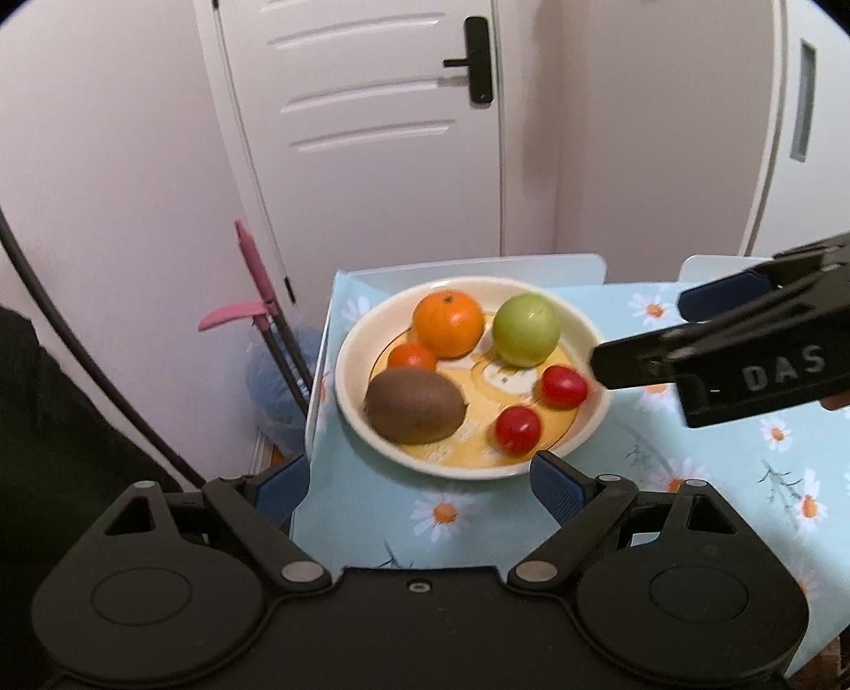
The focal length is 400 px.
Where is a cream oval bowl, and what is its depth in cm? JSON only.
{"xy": [379, 327], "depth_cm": 32.5}
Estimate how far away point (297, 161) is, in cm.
103.0
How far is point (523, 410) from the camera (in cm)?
24.3
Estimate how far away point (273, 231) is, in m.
1.189
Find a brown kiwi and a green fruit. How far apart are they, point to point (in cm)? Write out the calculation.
Brown kiwi: at (411, 406), depth ≈ 24.4 cm
Green fruit: at (526, 324), depth ≈ 27.3 cm
Gap in the image plane ≈ 9.7 cm
Depth gap = 27.3 - 24.4 = 2.9 cm
Straight-line distance = sqrt(gap in the image plane^2 + depth gap^2) = sqrt(9.7^2 + 2.9^2) = 10.1 cm
